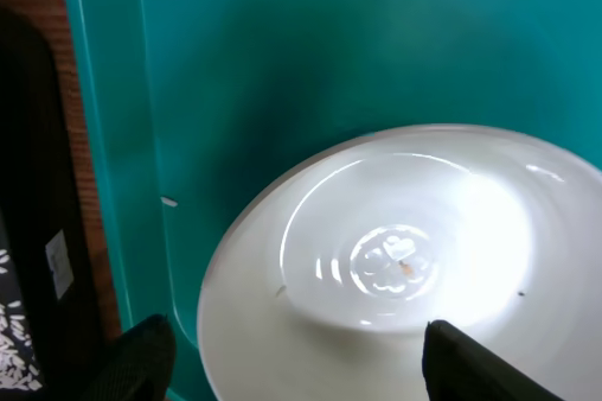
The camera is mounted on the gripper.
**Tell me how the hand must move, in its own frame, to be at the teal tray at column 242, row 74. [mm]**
left by 18 mm, then up by 54 mm, then forward by 59 mm

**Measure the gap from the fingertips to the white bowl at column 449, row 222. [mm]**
71 mm

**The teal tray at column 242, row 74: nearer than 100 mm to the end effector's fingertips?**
yes

